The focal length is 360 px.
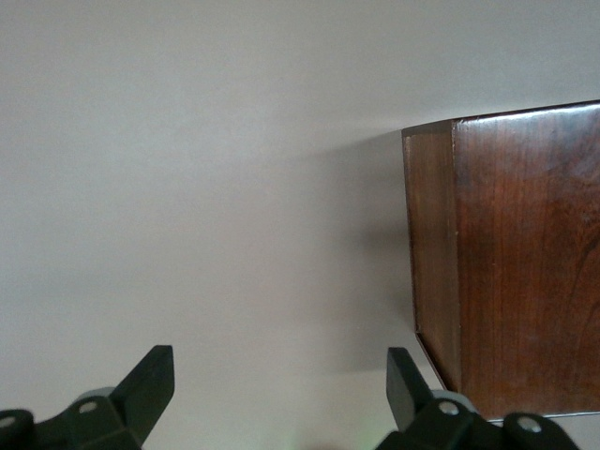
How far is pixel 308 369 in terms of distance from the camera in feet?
2.136

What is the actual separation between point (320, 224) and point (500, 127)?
0.307 metres

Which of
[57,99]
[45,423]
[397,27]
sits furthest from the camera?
[57,99]

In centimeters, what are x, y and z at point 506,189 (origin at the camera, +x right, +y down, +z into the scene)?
(20.3, -3.9, 35.9)

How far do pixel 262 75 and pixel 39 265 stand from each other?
0.502 m

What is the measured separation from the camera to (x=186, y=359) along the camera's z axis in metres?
0.657

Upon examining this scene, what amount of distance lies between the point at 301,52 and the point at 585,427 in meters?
0.810

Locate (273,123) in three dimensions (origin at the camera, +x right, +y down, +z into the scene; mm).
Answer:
(-46, -163, 561)

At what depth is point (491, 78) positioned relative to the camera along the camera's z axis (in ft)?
1.748

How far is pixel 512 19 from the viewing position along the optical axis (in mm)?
515

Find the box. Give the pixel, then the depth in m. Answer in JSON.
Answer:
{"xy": [511, 262], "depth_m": 0.375}

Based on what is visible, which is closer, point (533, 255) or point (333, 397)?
point (533, 255)

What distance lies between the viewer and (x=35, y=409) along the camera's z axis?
0.689 m

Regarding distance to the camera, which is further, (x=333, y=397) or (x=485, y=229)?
(x=333, y=397)

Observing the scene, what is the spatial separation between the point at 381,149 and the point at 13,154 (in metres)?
0.593

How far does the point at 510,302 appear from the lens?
1.259 ft

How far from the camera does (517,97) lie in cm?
53.7

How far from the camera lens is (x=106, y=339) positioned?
2.143 feet
